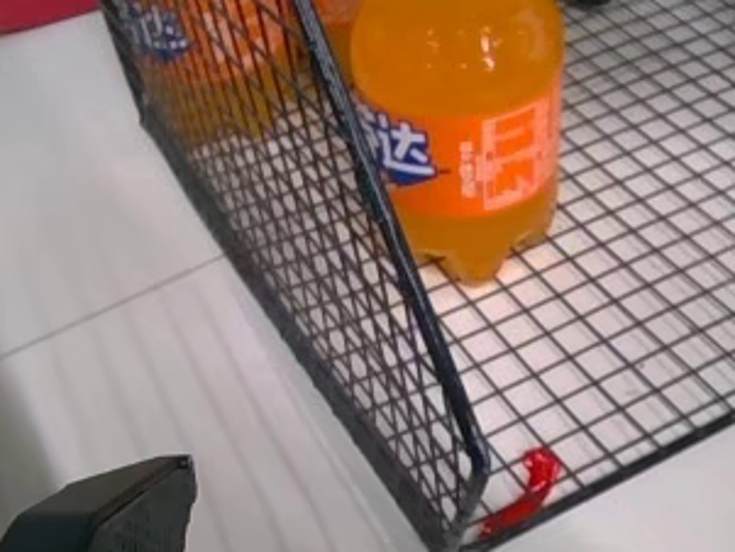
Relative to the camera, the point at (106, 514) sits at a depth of 8.0 cm.
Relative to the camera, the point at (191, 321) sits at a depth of 32.0 cm.
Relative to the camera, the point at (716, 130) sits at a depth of 35.9 cm.
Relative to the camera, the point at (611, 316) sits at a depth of 29.8 cm.
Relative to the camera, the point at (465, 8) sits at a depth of 25.6 cm.
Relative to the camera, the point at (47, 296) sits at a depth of 33.7 cm.
